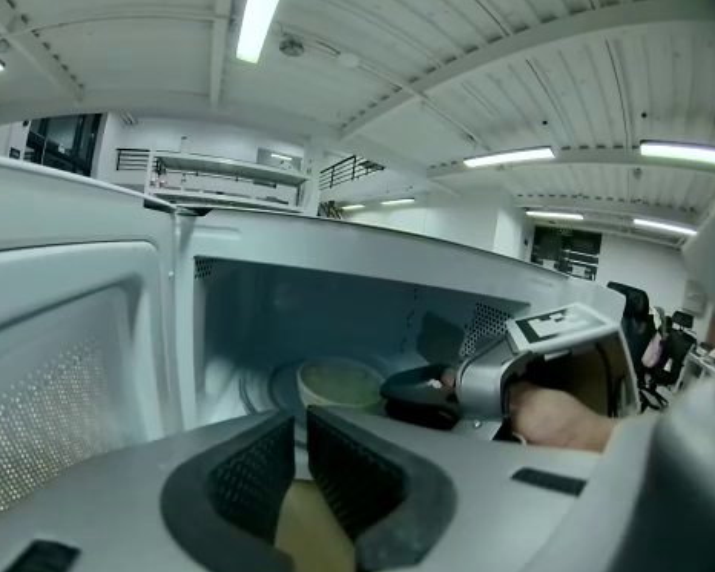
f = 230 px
Query: Work out whether the spot at 310,236 or the spot at 207,137 is the more distant one. Use a full sentence.
Result: When the spot at 310,236 and the spot at 207,137 are compared by camera distance, the farther is the spot at 207,137.
Query: which is nearer, the spot at 143,262 or the spot at 436,167
Use a full sentence.
Result: Looking at the spot at 143,262 and the spot at 436,167, the camera sits closer to the spot at 143,262.
Query: Straight-line distance, the spot at 411,134 to the spot at 436,167? Measure in m. A rough figure will do. Use a full sentence.
Result: The straight-line distance between the spot at 411,134 and the spot at 436,167 is 1.2 m.
Query: Estimate the distance from the camera to the spot at 411,134. Measure in m. A rough figure will do. Use a full sentence.
Result: From where the picture was taken, the spot at 411,134 is about 3.2 m away.
Query: Which of these is closer to the viewer: the spot at 370,132 or the spot at 459,166? Use a full sentence.
Result: Of the spot at 459,166 and the spot at 370,132, the one nearer the lens is the spot at 370,132.
